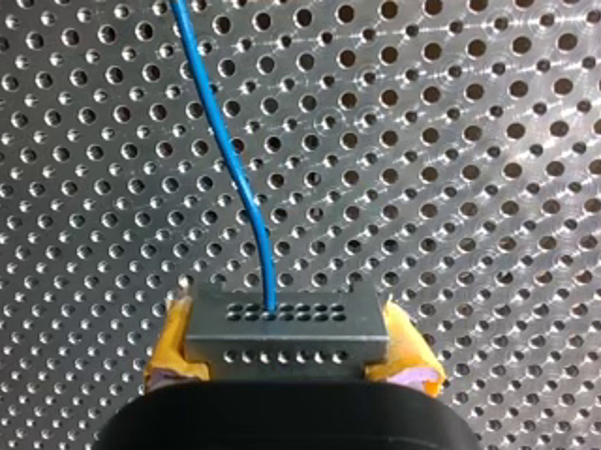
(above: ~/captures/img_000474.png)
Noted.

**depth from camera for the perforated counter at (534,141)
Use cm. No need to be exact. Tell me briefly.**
Estimated at 28cm.

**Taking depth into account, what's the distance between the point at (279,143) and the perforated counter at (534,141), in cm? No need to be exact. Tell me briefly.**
roughly 13cm

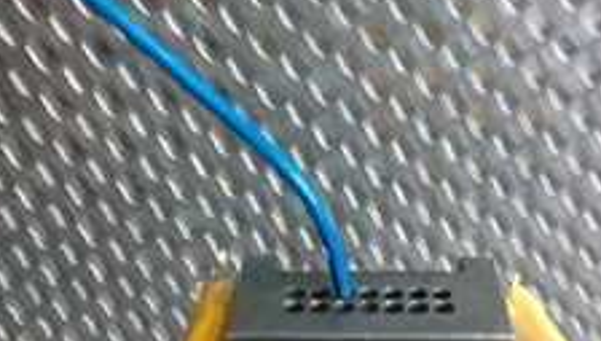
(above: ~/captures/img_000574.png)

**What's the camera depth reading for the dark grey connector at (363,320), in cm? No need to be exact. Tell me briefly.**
I'd say 12cm.

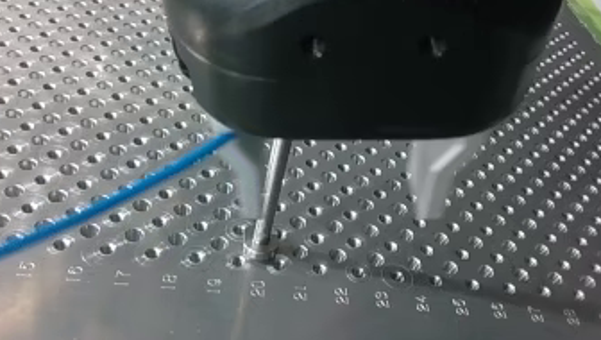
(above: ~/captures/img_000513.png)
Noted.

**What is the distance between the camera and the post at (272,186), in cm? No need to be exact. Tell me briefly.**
Close to 24cm.

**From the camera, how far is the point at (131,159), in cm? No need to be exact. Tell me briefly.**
Roughly 30cm.

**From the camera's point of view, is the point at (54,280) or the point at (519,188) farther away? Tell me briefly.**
That would be the point at (519,188).

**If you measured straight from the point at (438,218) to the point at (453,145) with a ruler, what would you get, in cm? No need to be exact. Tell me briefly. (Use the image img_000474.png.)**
4cm

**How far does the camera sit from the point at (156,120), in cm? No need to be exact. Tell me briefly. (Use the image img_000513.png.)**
Maybe 33cm.

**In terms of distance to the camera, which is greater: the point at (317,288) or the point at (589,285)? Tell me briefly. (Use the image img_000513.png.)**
The point at (589,285).

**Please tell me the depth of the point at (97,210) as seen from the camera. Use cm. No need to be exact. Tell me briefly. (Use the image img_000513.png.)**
Maybe 26cm.

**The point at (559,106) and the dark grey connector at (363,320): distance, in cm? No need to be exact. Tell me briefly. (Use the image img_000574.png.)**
About 22cm.

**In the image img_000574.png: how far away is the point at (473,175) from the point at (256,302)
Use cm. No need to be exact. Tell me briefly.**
Straight line: 22cm.

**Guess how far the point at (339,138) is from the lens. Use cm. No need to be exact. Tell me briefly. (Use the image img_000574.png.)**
It's about 32cm away.

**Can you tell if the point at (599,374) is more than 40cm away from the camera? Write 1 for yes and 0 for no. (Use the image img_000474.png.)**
0

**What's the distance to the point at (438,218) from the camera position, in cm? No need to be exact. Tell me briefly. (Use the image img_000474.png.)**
30cm from the camera.

